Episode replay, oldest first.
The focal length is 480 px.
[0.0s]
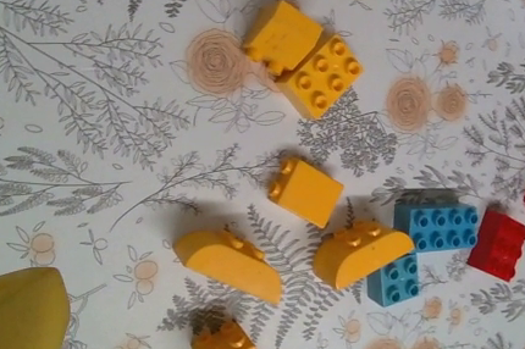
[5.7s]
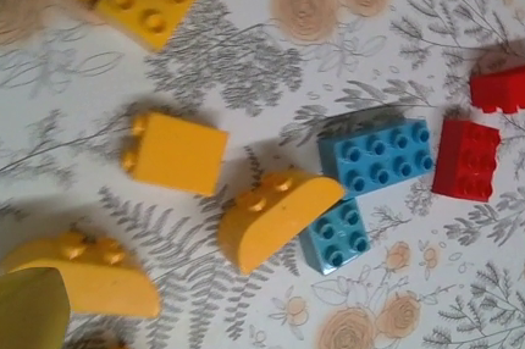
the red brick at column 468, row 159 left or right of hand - right
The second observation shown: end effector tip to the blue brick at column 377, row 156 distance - 16.9 cm
